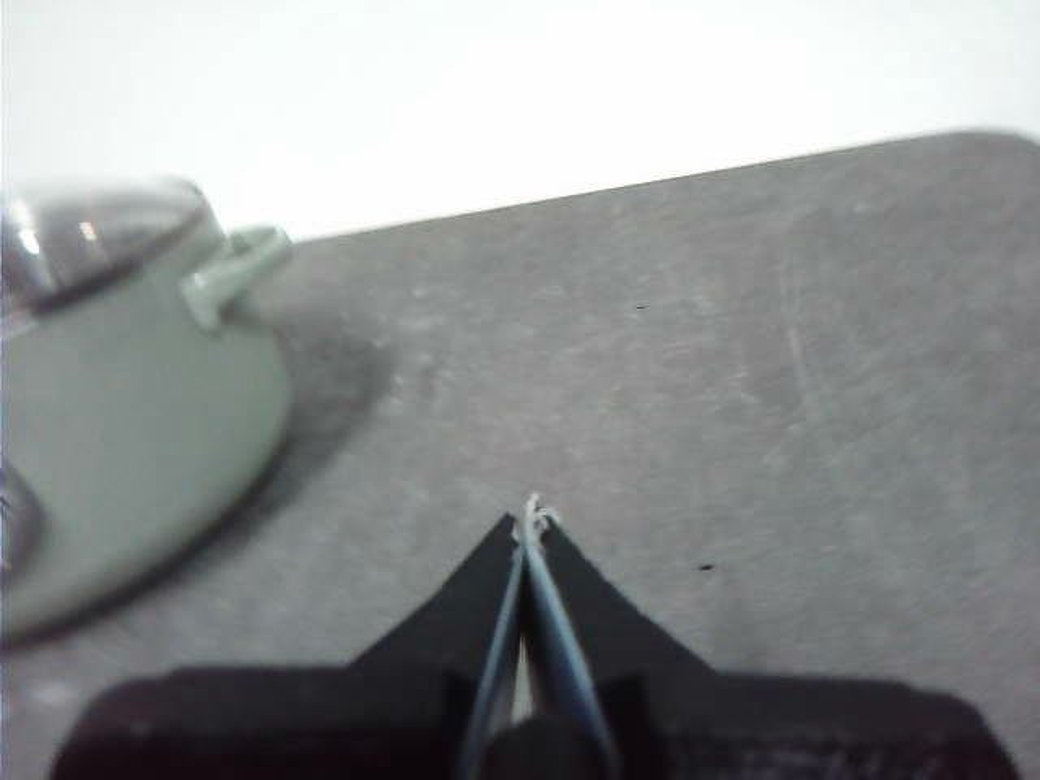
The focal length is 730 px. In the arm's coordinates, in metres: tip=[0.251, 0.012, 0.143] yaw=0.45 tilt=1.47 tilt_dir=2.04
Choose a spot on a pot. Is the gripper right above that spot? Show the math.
Pot: at (122, 424)
Where the gripper would land: below the image
Error right in the image ~ -0.177 m
Error up in the image ~ 0.153 m
Image right, in the arm's axes = (cos(yaw), sin(yaw)) = (cos(0.45), sin(0.45)) = (0.900, 0.435)
Image up, in the arm's axes = (-sin(yaw), cos(yaw)) = (-0.435, 0.900)
Move = error right * image right + error up * image up = -0.177 * (0.900, 0.435) + 0.153 * (-0.435, 0.900) = (-0.226, 0.061) m
Target = tip + move = (0.251, 0.012) + (-0.226, 0.061) = (0.025, 0.073) m
Distance to move = sqrt((-0.226)**2 + 0.061**2) = 0.234 m
Lined up (within 0.02 m)? 0.234 >= 0.02, so no
